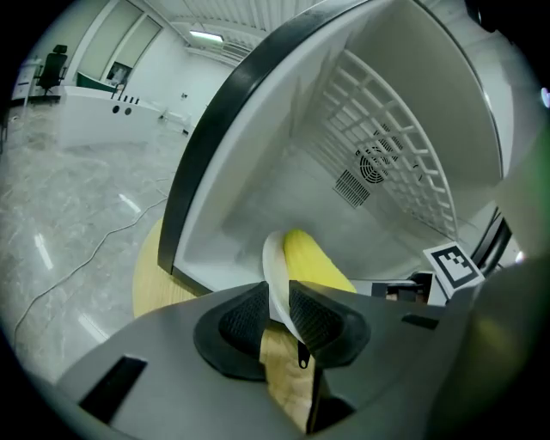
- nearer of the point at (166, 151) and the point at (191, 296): The point at (191, 296).
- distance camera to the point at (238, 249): 17.3 cm.
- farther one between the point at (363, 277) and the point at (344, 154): The point at (363, 277).
